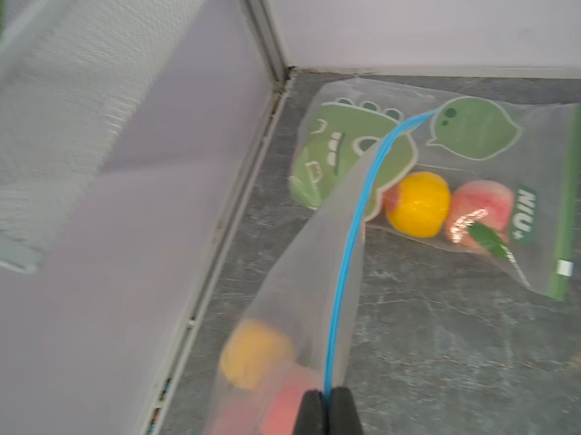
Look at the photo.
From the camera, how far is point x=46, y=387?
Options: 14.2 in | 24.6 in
14.2 in
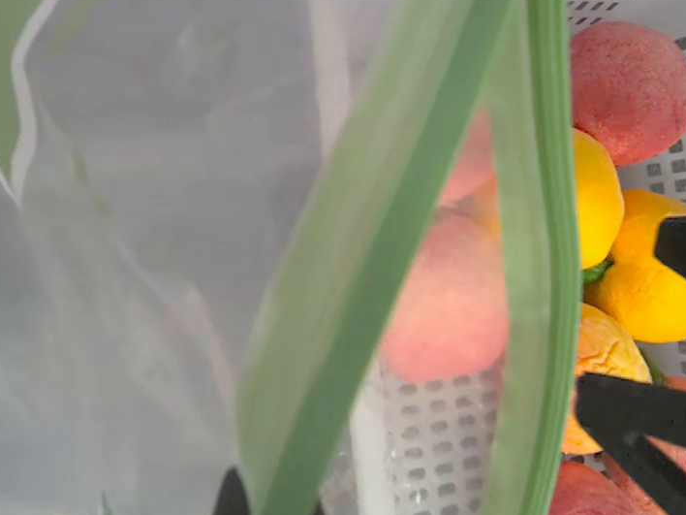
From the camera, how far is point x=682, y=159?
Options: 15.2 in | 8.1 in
15.2 in
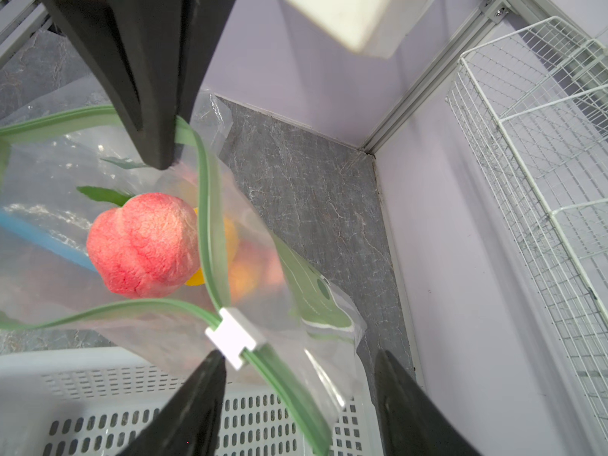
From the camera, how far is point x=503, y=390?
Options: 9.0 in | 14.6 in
14.6 in
